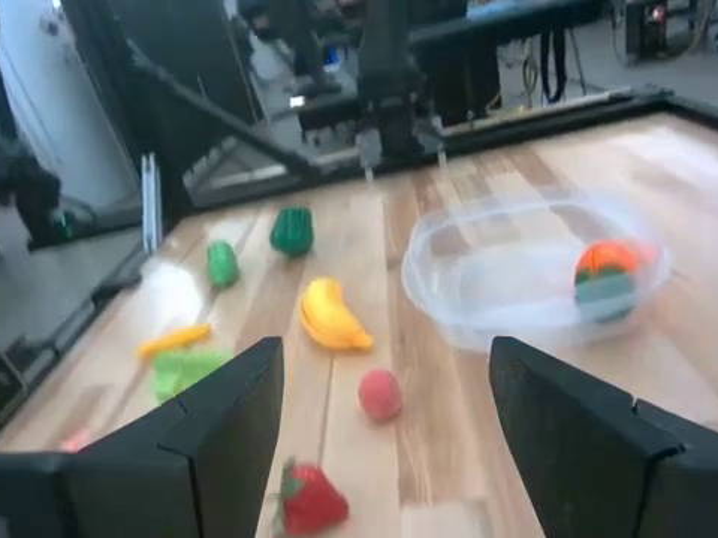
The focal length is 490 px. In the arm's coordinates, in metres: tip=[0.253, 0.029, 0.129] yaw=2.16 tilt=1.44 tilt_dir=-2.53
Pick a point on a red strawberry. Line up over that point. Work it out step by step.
Red strawberry: at (313, 510)
Spot straight below the gripper: below the image
Offset right in the image ≈ -0.054 m
Offset up in the image ≈ 0.067 m
Image right, in the arm's axes = (cos(yaw), sin(yaw)) = (cos(2.16), sin(2.16)) = (-0.556, 0.831)
Image up, in the arm's axes = (-sin(yaw), cos(yaw)) = (-0.831, -0.556)
Move = offset right × image right + offset up × image up = -0.054 × (-0.556, 0.831) + 0.067 × (-0.831, -0.556) = (-0.026, -0.082) m
Target = tip + move = (0.253, 0.029) + (-0.026, -0.082) = (0.227, -0.053) m
Distance to move = √((-0.026)² + (-0.082)²) = 0.086 m
Lined up before moving (within 0.02 m)? 0.086 ≥ 0.02, so no
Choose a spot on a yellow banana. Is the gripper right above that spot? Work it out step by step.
Yellow banana: at (332, 326)
Spot straight below the gripper: below the image
Offset right in the image ≈ -0.046 m
Offset up in the image ≈ 0.216 m
Image right, in the arm's axes = (cos(yaw), sin(yaw)) = (cos(2.16), sin(2.16)) = (-0.556, 0.831)
Image up, in the arm's axes = (-sin(yaw), cos(yaw)) = (-0.831, -0.556)
Move = offset right × image right + offset up × image up = -0.046 × (-0.556, 0.831) + 0.216 × (-0.831, -0.556) = (-0.154, -0.158) m
Target = tip + move = (0.253, 0.029) + (-0.154, -0.158) = (0.099, -0.129) m
Distance to move = √((-0.154)² + (-0.158)²) = 0.221 m
Lined up (within 0.02 m)? 0.221 ≥ 0.02, so no
